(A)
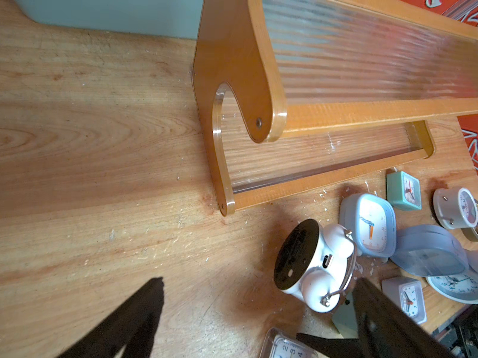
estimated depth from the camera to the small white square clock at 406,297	31 cm.
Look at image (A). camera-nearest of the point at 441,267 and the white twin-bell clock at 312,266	The white twin-bell clock at 312,266.
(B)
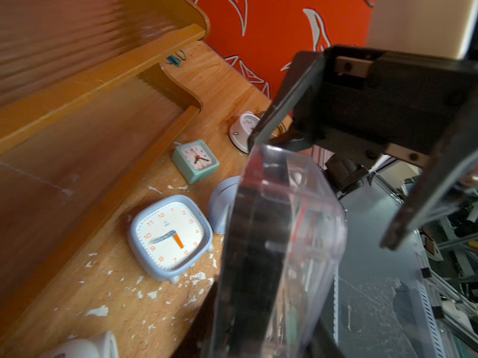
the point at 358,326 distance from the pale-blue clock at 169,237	40 cm.
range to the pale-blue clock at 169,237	28 cm.
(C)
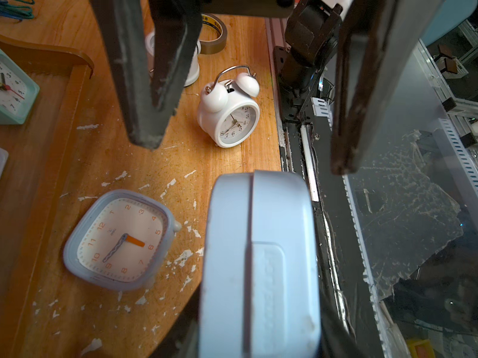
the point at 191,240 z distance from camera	27 cm.
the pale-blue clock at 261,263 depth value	7 cm.
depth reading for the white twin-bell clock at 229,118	28 cm.
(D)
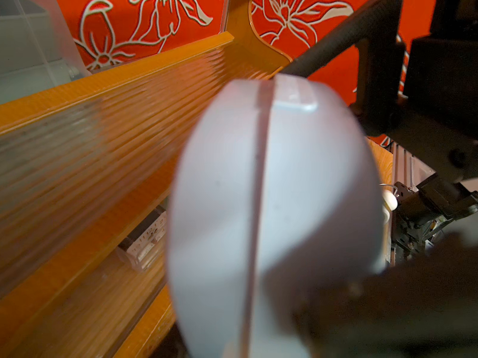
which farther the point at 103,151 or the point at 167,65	The point at 167,65.
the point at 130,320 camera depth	24 cm.
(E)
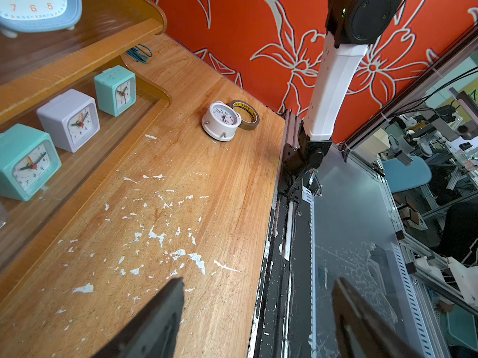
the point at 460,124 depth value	60 cm.
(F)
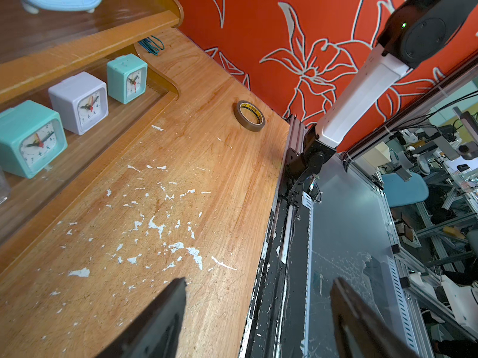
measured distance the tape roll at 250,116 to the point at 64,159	44 cm.
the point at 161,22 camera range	31 cm.
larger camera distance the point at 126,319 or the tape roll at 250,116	The tape roll at 250,116.
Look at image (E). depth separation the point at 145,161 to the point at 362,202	29 cm.
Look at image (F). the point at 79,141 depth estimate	32 cm.
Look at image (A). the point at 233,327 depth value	25 cm.
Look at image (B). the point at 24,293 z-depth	20 cm.
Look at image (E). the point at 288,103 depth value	77 cm.
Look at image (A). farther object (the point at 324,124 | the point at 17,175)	The point at 17,175.
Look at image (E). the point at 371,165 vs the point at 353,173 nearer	The point at 353,173.
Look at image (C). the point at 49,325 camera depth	22 cm.
